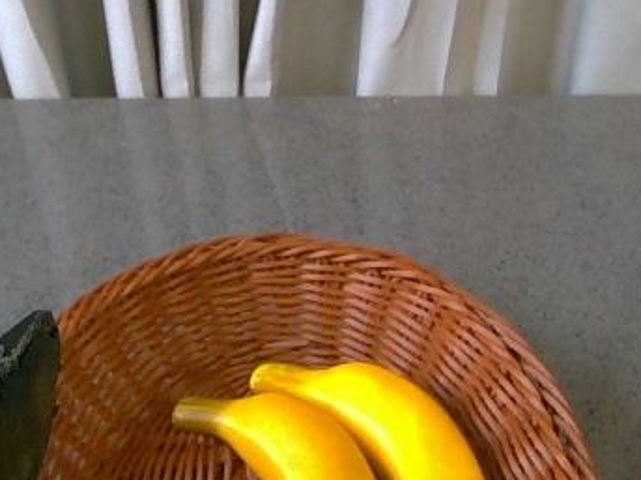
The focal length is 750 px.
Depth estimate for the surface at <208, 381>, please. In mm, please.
370 millimetres
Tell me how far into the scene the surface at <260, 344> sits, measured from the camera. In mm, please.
379 millimetres
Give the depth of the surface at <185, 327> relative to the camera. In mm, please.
367 millimetres
